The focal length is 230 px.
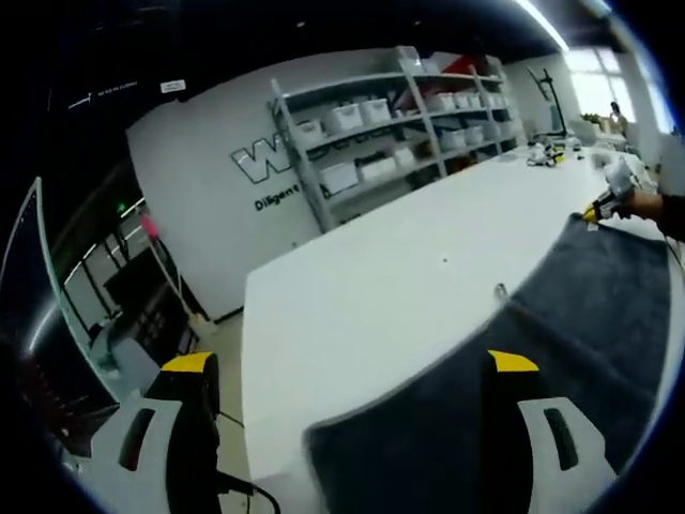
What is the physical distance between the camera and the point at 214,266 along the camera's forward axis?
2.194m

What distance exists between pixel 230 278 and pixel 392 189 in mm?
2254

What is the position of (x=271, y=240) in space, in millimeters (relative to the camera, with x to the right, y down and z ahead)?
(-846, -185, 2453)

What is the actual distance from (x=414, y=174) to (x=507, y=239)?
2753mm

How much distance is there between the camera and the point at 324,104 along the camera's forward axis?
2254mm

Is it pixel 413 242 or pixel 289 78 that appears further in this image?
pixel 289 78

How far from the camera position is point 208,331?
2.114 meters

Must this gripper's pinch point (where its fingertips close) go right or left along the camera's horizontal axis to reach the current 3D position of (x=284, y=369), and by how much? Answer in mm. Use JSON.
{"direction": "left", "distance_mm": 105}

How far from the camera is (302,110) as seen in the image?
218.5 cm

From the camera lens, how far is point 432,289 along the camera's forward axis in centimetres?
39.8

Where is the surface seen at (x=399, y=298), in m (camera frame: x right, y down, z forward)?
(0.099, 0.077, 0.415)

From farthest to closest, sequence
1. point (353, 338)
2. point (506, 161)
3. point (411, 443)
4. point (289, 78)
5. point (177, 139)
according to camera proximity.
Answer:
1. point (289, 78)
2. point (177, 139)
3. point (506, 161)
4. point (353, 338)
5. point (411, 443)

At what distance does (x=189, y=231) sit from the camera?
1991mm

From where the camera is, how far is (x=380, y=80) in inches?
76.08

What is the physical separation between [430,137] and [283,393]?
2.680 m

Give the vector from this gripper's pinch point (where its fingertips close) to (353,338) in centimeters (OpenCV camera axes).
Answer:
(1.4, 8.6, 24.0)

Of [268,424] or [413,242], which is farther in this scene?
[413,242]

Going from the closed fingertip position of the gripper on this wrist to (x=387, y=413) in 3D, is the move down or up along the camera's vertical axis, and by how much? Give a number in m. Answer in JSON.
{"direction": "down", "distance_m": 0.136}

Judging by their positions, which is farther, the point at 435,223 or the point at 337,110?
the point at 337,110

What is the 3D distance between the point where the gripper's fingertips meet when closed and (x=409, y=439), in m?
0.171

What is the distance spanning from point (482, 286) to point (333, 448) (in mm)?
341

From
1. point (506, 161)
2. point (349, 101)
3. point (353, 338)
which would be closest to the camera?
point (353, 338)

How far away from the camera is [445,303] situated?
35.2 centimetres

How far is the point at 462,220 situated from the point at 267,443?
2.270 feet

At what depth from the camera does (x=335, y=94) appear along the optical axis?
2.064 m

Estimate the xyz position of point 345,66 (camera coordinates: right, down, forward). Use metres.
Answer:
(-0.023, -2.507, 2.235)

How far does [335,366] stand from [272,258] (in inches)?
91.83
